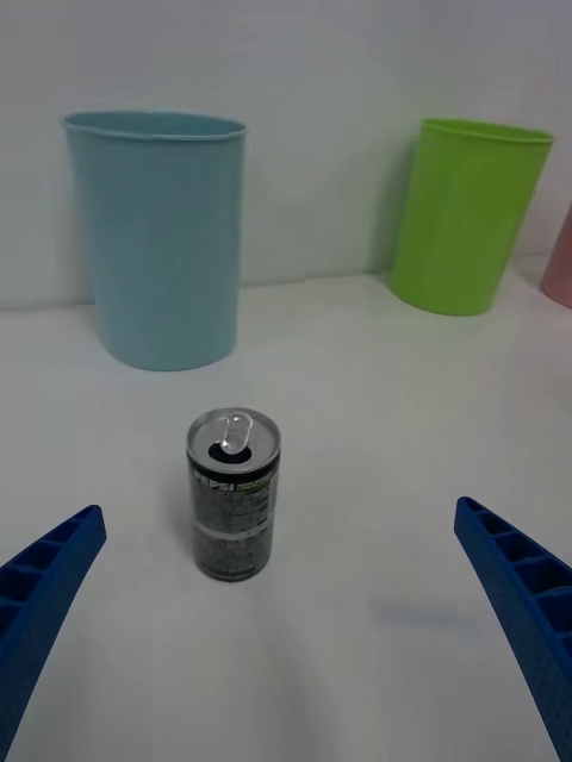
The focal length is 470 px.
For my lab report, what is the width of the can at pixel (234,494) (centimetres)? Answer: About 4.8 centimetres
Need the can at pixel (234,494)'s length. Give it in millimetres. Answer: About 106 millimetres
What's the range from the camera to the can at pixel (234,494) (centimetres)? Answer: About 24.4 centimetres
